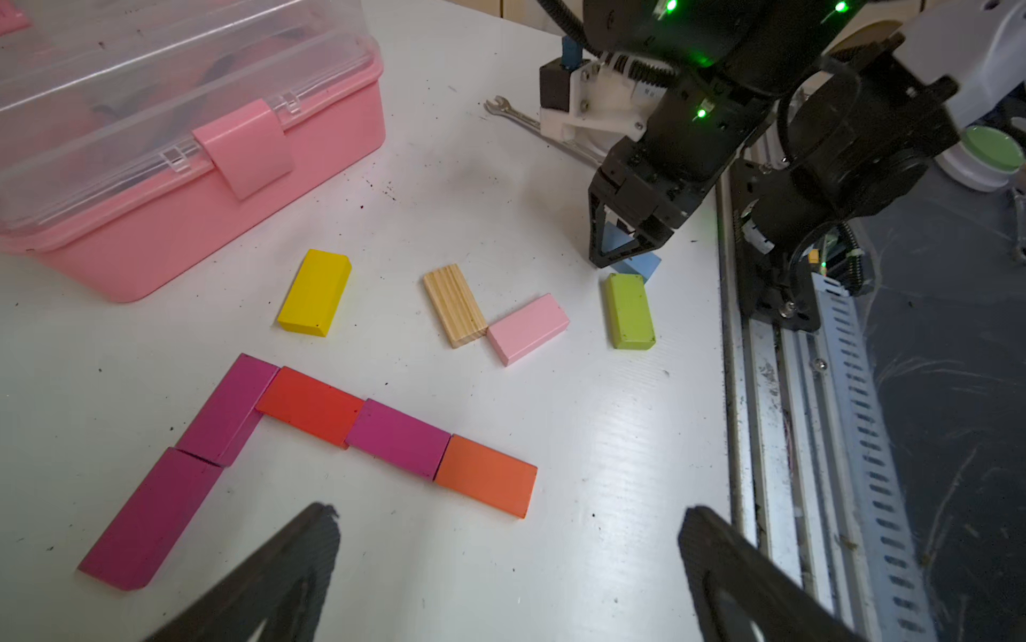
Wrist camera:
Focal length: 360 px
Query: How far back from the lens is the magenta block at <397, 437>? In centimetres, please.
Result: 22.7 cm
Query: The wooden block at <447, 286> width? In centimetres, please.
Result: 2.9 cm
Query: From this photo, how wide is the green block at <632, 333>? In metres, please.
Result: 0.034 m
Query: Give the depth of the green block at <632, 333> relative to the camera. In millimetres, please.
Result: 281 mm
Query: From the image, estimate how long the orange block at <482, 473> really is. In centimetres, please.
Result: 5.9 cm
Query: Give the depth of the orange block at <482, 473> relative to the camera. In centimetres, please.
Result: 22.4 cm
